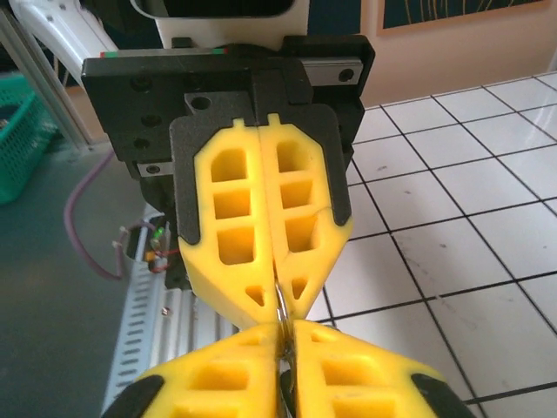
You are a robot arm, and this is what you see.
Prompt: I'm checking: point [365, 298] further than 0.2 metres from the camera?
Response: yes

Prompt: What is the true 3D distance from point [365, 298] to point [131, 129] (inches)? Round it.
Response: roughly 12 inches

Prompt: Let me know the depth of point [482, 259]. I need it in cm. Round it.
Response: roughly 39 centimetres

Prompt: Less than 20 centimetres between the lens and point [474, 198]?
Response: no

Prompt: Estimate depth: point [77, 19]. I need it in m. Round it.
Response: roughly 0.35 metres

